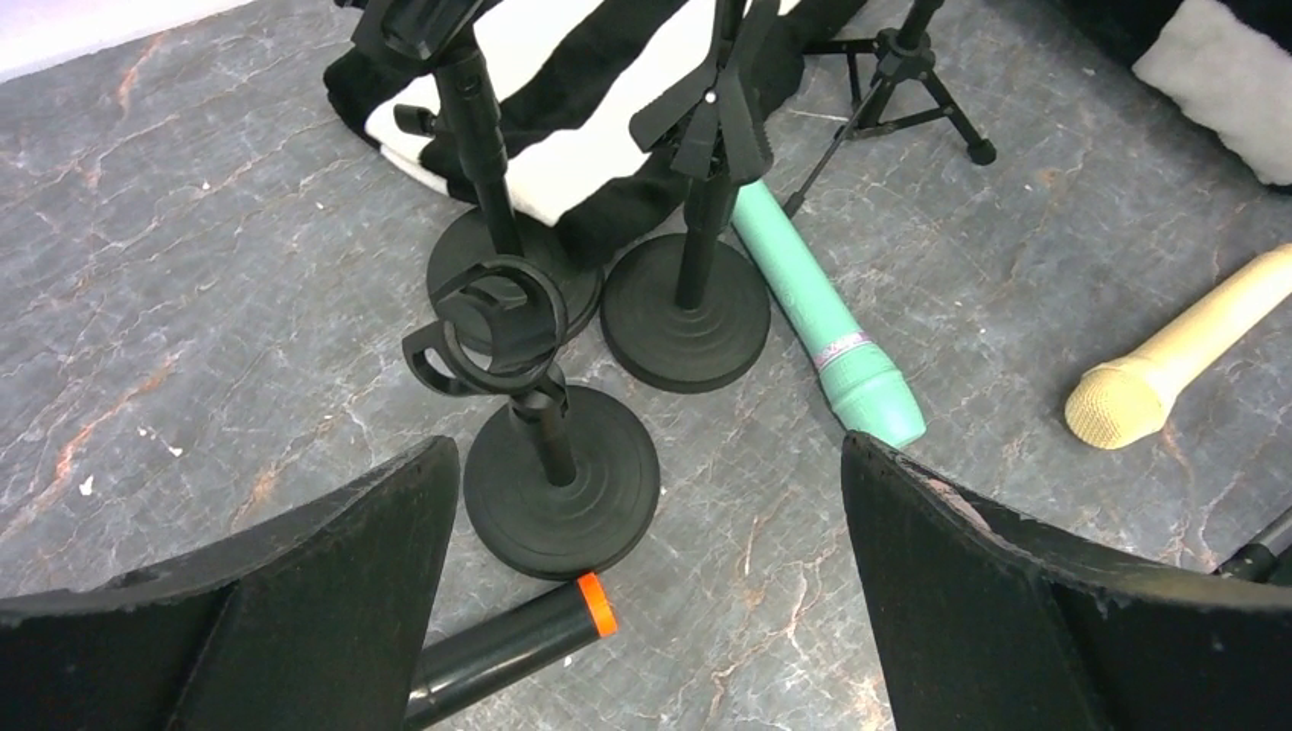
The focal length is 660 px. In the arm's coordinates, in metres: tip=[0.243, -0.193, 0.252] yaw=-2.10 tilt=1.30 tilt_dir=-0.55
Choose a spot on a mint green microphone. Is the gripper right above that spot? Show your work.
Mint green microphone: at (863, 384)
Going straight down, the gripper lands at: (631, 574)
Error right in the image: about 0.130 m
Error up in the image: about 0.098 m
Image right, in the arm's axes = (cos(yaw), sin(yaw)) = (cos(-2.10), sin(-2.10)) = (-0.505, -0.863)
Image up, in the arm's axes = (-sin(yaw), cos(yaw)) = (0.863, -0.505)
Move = error right * image right + error up * image up = 0.130 * (-0.505, -0.863) + 0.098 * (0.863, -0.505) = (0.019, -0.162) m
Goal = tip + move = (0.243, -0.193) + (0.019, -0.162) = (0.262, -0.355) m
Length of the move = sqrt(0.019^2 + (-0.162)^2) = 0.163 m
Lined up (within 0.02 m)? 0.163 >= 0.02, so no
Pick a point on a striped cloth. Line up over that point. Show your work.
Striped cloth: at (585, 57)
Going straight down, the gripper lands at: (631, 574)
Error right in the image: about -0.036 m
Error up in the image: about 0.352 m
Image right, in the arm's axes = (cos(yaw), sin(yaw)) = (cos(-2.10), sin(-2.10)) = (-0.505, -0.863)
Image up, in the arm's axes = (-sin(yaw), cos(yaw)) = (0.863, -0.505)
Move = error right * image right + error up * image up = -0.036 * (-0.505, -0.863) + 0.352 * (0.863, -0.505) = (0.322, -0.147) m
Goal = tip + move = (0.243, -0.193) + (0.322, -0.147) = (0.565, -0.340) m
Length of the move = sqrt(0.322^2 + (-0.147)^2) = 0.354 m
Lined up before moving (within 0.02 m)? 0.354 >= 0.02, so no
